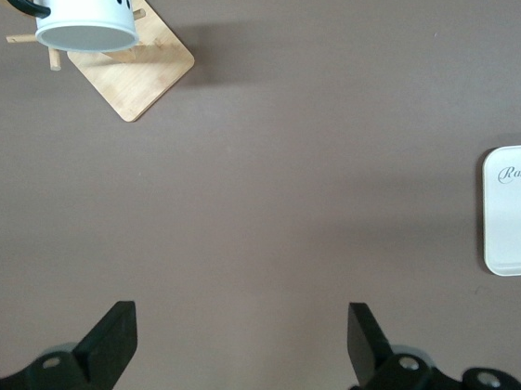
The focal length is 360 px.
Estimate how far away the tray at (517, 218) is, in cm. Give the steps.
Physical size ~ 22.2 cm
Opposite edges: (517, 146), (517, 276)
Apparent size = 276 - 146 = 130 px
Distance = focal length * physical size / apparent size = 360 * 22.2 / 130 = 61.5 cm
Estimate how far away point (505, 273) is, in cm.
61.0
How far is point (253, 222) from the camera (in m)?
0.63
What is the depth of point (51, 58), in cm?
38.6
